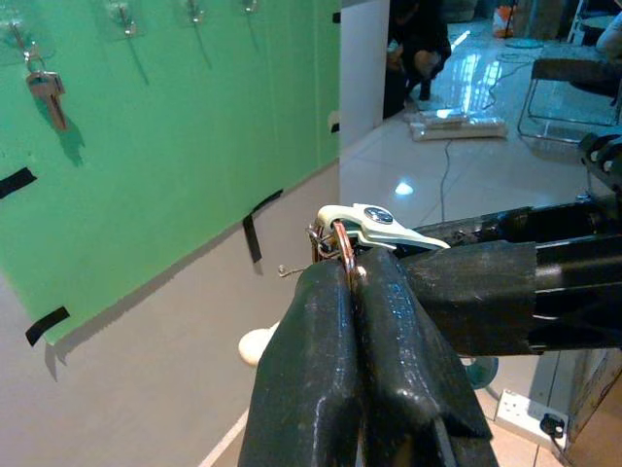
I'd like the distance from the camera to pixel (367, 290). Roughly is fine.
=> 75 mm
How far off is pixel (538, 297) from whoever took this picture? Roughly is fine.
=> 97 mm
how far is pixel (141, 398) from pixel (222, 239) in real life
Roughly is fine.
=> 252 mm
